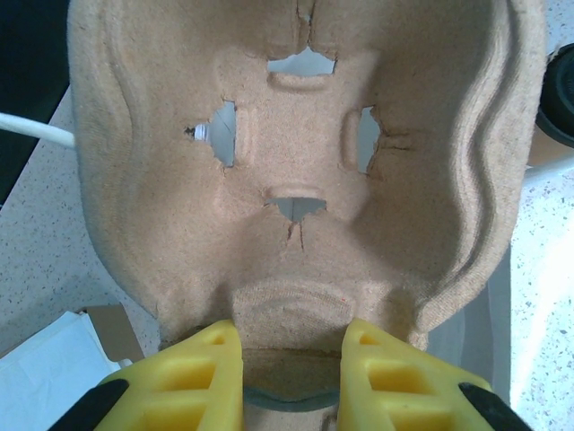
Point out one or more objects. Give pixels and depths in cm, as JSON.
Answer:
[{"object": "carrier", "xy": [305, 153], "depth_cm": 10.9}]

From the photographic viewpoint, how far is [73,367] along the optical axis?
1.110 ft

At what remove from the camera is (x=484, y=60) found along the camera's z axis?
7.4 centimetres

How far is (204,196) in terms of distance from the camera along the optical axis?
0.340 feet

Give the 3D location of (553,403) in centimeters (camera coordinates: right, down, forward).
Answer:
(23.6, 16.7, 30.7)

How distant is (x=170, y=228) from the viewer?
0.309ft

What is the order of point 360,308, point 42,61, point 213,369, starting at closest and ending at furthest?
point 213,369 → point 360,308 → point 42,61

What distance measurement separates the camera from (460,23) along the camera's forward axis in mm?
78

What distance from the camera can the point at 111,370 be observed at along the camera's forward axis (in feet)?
1.085

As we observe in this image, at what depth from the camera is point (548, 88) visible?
26.4 centimetres

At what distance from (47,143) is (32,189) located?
6.5 cm

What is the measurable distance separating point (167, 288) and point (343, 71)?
0.077 metres

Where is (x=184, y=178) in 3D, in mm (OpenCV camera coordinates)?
(-28, -10, 97)

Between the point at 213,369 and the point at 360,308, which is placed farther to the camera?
the point at 360,308

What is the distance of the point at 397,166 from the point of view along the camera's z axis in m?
0.098

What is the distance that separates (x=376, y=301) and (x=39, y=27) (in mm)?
519

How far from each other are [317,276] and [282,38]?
0.209 ft

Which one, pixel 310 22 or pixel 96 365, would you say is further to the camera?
pixel 96 365
